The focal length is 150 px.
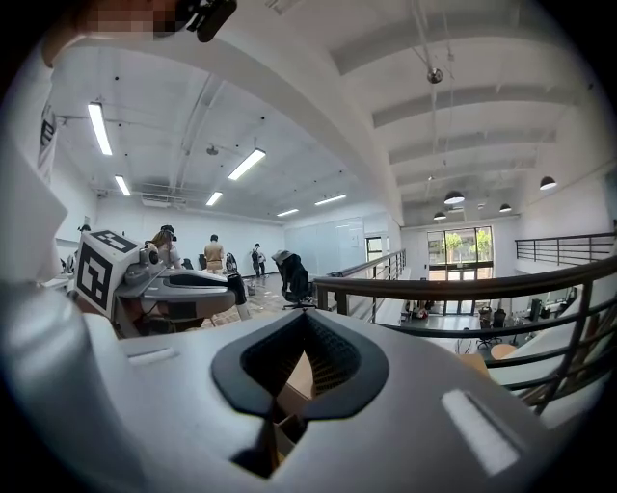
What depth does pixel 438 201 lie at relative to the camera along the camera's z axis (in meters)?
4.526

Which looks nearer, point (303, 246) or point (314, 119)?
point (314, 119)

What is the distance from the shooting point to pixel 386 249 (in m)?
4.599

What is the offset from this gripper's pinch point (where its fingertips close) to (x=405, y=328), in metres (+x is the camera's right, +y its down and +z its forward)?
(0.474, 0.367, 0.472)

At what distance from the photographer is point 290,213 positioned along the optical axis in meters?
5.787

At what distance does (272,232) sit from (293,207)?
141.7 centimetres

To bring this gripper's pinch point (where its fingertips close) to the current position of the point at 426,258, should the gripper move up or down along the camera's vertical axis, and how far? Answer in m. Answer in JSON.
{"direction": "down", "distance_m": 0.555}

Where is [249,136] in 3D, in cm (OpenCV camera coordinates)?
(-123.3, -217.8, 244.7)

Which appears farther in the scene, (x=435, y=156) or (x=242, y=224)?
(x=242, y=224)

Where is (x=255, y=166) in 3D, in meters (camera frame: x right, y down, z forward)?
(-1.472, -2.110, 3.578)

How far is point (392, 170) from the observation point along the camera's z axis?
12.401ft

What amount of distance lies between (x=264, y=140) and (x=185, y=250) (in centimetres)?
436.2

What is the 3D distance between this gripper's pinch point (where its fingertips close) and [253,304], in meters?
3.311

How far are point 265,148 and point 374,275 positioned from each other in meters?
3.394

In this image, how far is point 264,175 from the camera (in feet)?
13.613

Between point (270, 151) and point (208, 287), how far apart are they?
377.7 centimetres

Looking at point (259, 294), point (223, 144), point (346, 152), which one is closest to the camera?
point (346, 152)

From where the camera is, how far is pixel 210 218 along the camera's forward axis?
485.4 cm

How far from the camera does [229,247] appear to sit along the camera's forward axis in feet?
17.120

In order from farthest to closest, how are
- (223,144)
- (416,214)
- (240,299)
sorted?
(416,214), (223,144), (240,299)

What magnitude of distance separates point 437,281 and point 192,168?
487.7cm

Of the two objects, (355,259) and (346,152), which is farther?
(355,259)

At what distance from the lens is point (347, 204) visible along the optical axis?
5.088 metres

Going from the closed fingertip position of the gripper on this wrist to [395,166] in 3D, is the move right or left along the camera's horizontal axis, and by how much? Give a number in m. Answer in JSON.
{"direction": "right", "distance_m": 2.446}

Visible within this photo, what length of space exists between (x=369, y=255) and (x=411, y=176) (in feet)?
9.870

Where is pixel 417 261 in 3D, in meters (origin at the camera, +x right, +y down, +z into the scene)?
(4.316, 0.730, 5.038)

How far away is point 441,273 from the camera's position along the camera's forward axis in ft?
15.106
